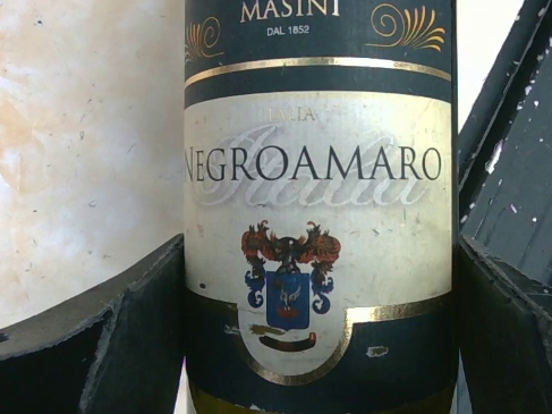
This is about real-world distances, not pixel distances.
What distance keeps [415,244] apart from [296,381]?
0.038 metres

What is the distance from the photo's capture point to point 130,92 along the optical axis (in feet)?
0.694

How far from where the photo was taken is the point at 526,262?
244 mm

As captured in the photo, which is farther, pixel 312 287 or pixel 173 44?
pixel 173 44

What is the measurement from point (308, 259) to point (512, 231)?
183 mm

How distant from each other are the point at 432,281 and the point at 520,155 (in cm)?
16.7

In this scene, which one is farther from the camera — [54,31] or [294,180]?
[54,31]

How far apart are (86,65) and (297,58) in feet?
0.456

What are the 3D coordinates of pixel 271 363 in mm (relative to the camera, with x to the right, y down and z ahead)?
(-1, 33, 104)

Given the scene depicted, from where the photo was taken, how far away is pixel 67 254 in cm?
21.2

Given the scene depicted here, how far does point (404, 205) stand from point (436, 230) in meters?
0.012

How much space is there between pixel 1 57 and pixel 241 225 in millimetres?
155

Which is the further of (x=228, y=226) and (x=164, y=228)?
(x=164, y=228)

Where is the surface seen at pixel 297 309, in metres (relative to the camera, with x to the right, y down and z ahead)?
(0.005, 0.021, 0.102)

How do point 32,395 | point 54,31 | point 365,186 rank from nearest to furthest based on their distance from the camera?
point 32,395, point 365,186, point 54,31

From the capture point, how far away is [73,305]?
9.8 cm

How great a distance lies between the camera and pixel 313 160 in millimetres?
100

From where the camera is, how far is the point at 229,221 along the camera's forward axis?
0.108 metres

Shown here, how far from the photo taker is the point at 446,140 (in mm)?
111

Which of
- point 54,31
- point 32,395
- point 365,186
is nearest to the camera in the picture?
point 32,395

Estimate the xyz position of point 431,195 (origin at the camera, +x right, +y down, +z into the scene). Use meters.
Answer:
(0.035, -0.003, 0.107)

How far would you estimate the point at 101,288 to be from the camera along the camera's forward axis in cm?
10.6

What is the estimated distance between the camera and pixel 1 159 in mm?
206
